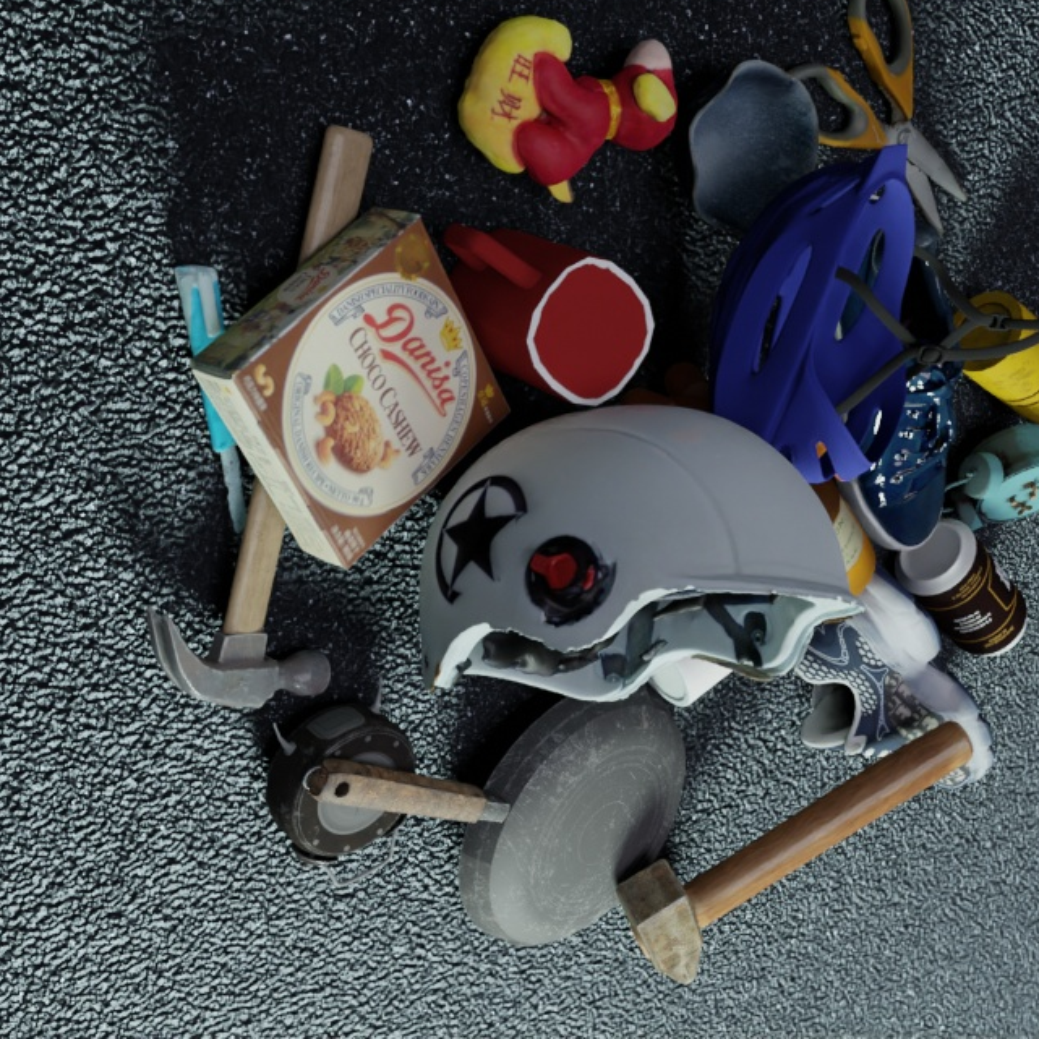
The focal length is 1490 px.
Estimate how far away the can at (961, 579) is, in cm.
123.5
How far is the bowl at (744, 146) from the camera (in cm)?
95.6
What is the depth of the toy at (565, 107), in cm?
87.2
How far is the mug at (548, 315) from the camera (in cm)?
86.7
